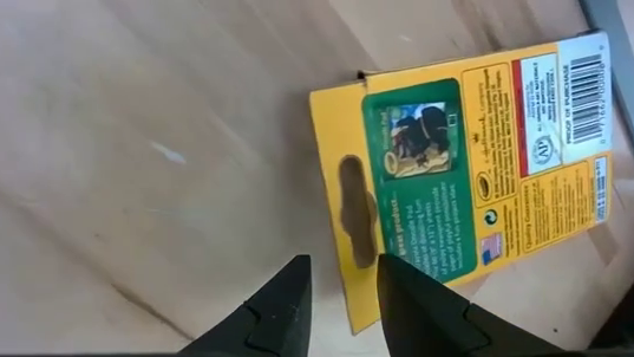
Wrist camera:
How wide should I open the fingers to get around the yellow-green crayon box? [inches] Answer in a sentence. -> The width across the yellow-green crayon box works out to 2.7 in.
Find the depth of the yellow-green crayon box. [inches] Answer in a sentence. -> From the viewpoint of this photo, the yellow-green crayon box is 4.7 in away.
